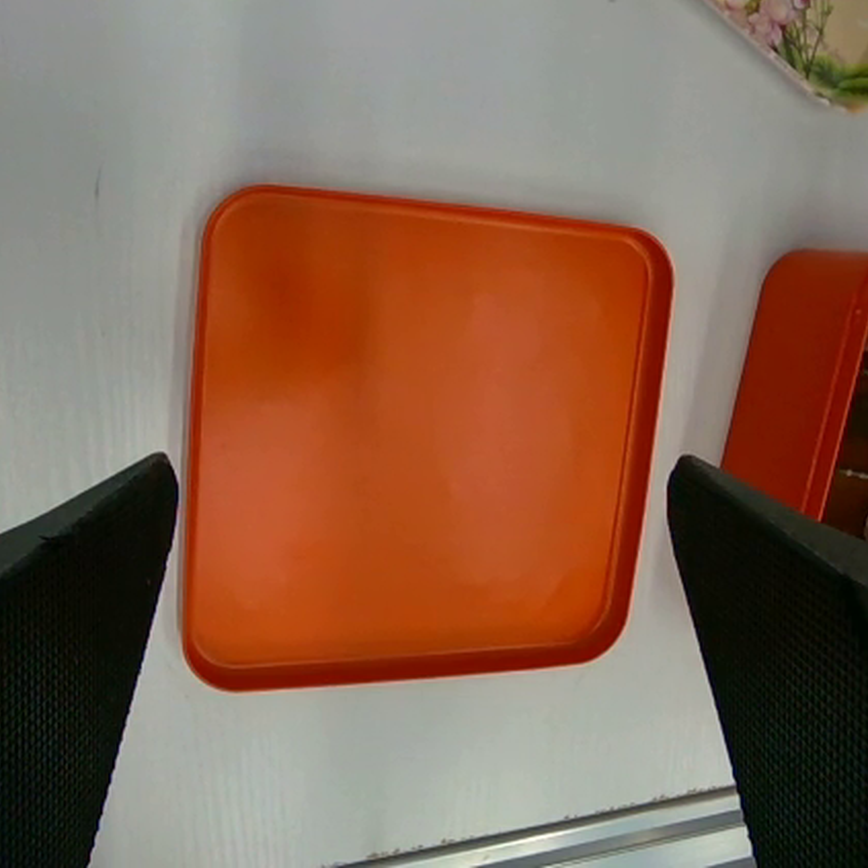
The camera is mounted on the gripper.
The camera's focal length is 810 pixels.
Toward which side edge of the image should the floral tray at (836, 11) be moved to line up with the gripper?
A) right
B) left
B)
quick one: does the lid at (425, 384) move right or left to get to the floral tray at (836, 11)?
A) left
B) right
B)
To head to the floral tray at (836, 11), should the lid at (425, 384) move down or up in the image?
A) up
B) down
A)
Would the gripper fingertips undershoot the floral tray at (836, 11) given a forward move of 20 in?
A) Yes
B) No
B)
